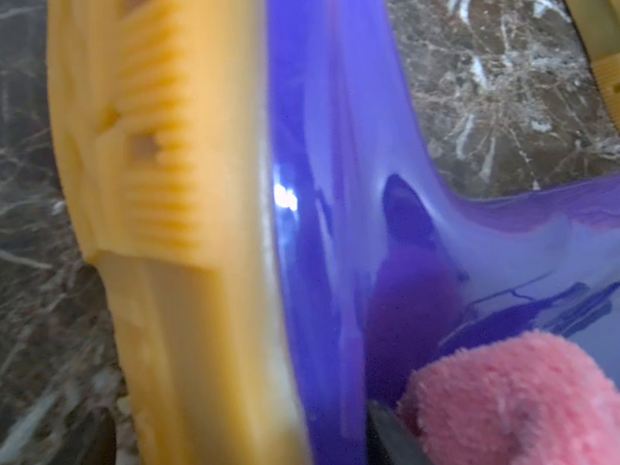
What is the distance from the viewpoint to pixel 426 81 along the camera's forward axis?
0.625ft

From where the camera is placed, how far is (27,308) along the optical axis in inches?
3.79

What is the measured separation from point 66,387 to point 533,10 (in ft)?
0.92

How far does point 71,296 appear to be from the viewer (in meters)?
0.10

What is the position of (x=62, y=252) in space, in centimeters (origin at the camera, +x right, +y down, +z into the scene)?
(-6.6, 0.5, 10.2)

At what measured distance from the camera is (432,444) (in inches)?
3.61

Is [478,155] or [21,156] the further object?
[478,155]

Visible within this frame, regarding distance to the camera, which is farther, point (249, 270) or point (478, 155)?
point (478, 155)

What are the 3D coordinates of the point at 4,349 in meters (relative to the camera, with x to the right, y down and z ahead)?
(-0.075, 0.027, 0.093)

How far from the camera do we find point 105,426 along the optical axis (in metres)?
0.08

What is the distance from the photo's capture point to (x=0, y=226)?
9.4 cm

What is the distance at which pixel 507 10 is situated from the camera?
9.16 inches

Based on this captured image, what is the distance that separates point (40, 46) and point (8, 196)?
0.04 metres

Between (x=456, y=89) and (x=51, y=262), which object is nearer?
(x=51, y=262)

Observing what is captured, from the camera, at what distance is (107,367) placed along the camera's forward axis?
4.17 inches

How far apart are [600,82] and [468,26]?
10.4cm

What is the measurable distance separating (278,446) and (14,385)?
7.1 centimetres
